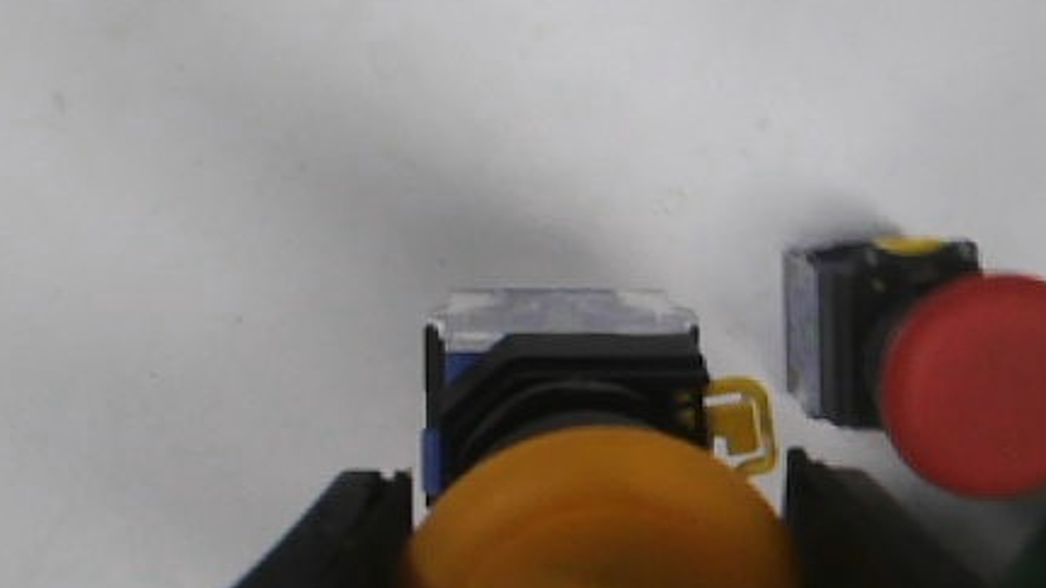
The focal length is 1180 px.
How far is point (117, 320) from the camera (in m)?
0.24
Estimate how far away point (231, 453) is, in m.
0.25
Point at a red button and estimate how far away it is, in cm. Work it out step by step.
Position in the image: (996, 369)
Edges: (996, 274), (996, 494)
Size in pixels = 494 - 274 = 220 px
Real size: about 3.6 cm
Distance from the camera = focal length * real size / size in pixels = 1180 * 3.6 / 220 = 19.3 cm
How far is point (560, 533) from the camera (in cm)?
10.3
